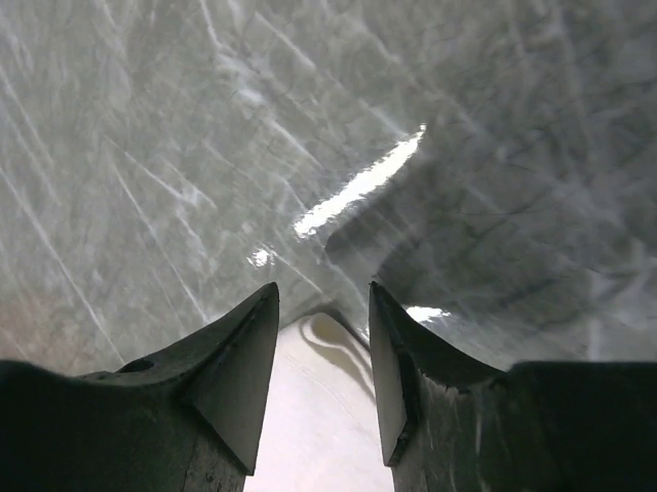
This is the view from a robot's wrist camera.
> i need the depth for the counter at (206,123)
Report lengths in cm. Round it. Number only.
15
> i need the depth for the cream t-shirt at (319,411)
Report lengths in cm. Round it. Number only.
20
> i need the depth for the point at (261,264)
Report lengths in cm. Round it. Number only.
17
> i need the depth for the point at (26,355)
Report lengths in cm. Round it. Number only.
39
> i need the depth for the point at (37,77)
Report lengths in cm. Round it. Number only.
19
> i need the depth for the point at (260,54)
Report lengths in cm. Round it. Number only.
13
